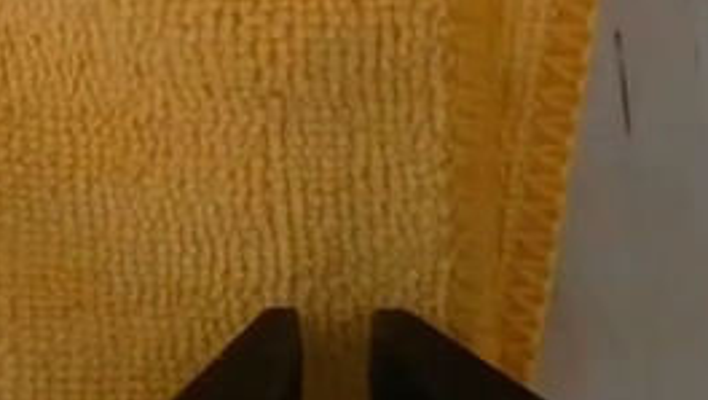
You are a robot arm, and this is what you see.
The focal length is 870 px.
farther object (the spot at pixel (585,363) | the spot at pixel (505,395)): The spot at pixel (585,363).
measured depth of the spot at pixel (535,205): 11.6 centimetres.
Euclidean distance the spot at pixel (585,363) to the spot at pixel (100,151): 7.2 centimetres.
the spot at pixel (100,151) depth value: 10.7 centimetres.
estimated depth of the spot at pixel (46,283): 10.6 centimetres.
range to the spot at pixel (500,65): 11.4 centimetres.
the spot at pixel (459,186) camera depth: 11.0 centimetres.
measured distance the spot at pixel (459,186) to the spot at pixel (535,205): 1.2 centimetres.
